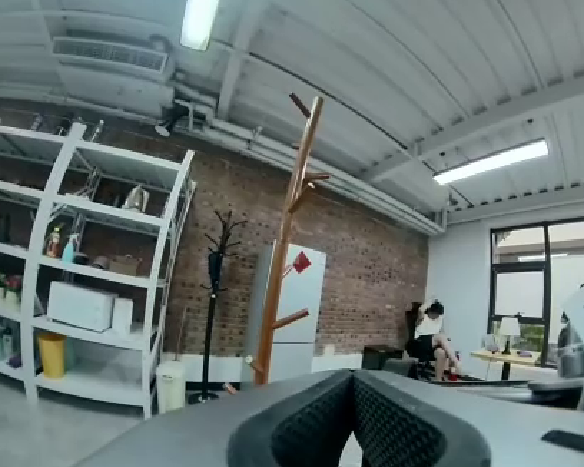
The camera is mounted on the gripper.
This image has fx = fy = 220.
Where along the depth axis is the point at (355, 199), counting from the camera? The point at (355, 199) sits about 284.6 centimetres away.
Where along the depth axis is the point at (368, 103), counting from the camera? The point at (368, 103) sits about 176.4 centimetres away.
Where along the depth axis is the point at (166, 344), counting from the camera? The point at (166, 344) sits about 180.5 centimetres away.
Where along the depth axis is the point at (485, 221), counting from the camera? The point at (485, 221) sits about 256.6 centimetres away.
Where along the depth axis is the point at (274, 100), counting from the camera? The point at (274, 100) sits about 203.0 centimetres away.
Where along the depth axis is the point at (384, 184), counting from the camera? The point at (384, 184) sits about 288.9 centimetres away.
